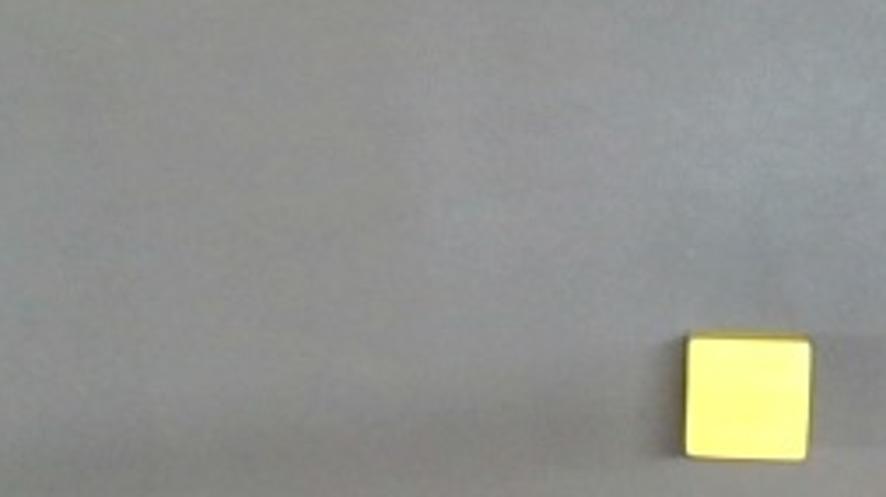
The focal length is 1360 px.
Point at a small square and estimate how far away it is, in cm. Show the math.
Pixel: (744, 404)
Endpoints: (684, 399), (814, 399)
Span in the image = 814 - 684 = 130 px
Actual span: about 5.2 cm
Distance from the camera = focal length * actual span / span in the image = 1360 * 5.2 / 130 = 54.4 cm
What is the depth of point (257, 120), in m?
0.595
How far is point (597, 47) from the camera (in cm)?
58.7
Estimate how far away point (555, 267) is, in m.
0.597
